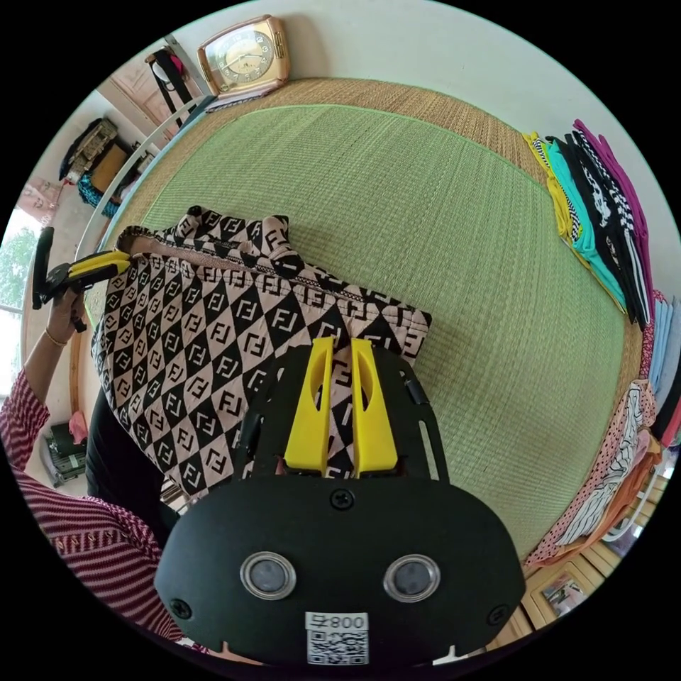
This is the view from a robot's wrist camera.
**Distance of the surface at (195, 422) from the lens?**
~18.0 cm.

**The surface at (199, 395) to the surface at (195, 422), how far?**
~3.2 cm.

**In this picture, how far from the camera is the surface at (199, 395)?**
~18.5 cm.

